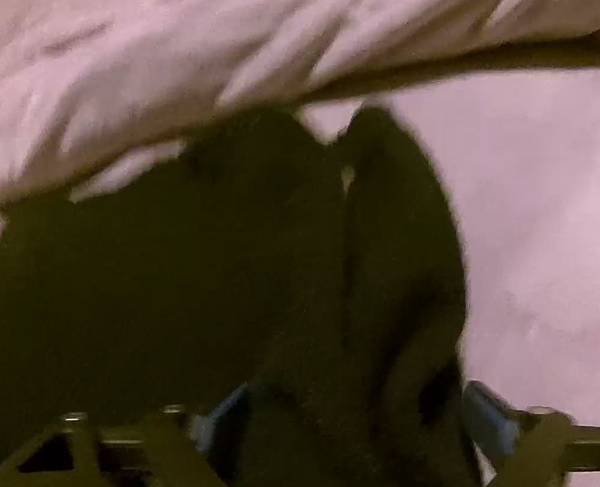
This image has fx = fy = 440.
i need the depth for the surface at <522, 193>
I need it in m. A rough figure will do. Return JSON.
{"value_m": 0.26}
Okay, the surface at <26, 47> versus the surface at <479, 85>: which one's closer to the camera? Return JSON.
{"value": "surface at <479, 85>"}
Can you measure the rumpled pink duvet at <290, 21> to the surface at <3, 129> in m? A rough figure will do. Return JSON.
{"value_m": 0.33}
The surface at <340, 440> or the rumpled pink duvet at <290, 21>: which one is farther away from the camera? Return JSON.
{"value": "rumpled pink duvet at <290, 21>"}
